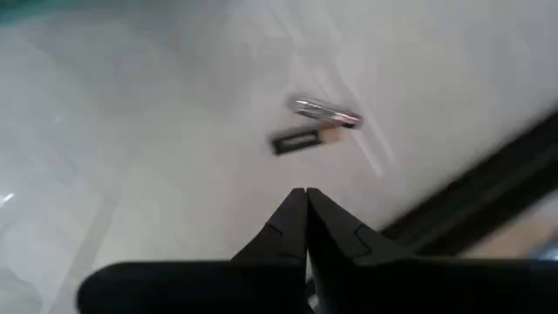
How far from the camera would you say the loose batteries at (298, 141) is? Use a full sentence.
From the viewpoint of this photo, the loose batteries at (298, 141) is 18.4 cm away.

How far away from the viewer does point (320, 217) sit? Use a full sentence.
Seen from the camera, point (320, 217) lies at a depth of 8.1 cm.

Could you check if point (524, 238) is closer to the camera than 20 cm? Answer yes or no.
No

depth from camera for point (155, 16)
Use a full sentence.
The estimated depth of point (155, 16) from the camera is 13.6 cm.

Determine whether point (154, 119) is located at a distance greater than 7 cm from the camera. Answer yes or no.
Yes

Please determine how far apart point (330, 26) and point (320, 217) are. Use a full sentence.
The direct distance between point (330, 26) and point (320, 217) works out to 12.2 cm.

